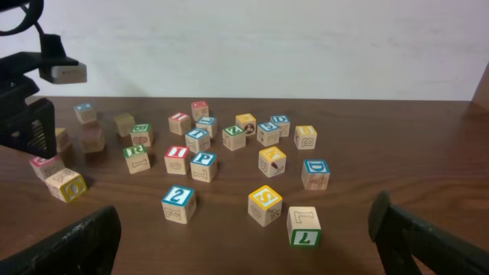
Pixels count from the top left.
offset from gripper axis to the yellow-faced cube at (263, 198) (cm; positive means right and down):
[2.4, 11.2]
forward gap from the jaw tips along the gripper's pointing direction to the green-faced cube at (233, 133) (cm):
30.6
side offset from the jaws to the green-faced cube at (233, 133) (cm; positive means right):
-1.6
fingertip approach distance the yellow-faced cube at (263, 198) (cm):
15.7
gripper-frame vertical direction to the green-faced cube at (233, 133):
down
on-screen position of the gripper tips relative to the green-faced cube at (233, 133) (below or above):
below
